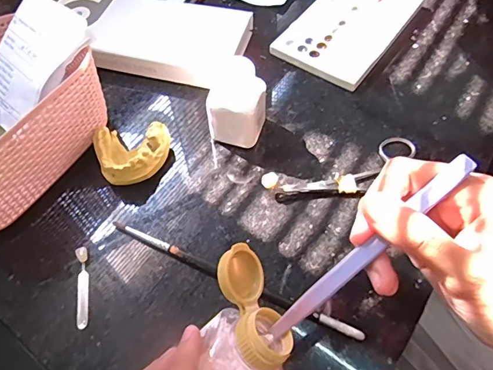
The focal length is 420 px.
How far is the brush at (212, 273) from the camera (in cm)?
29.4
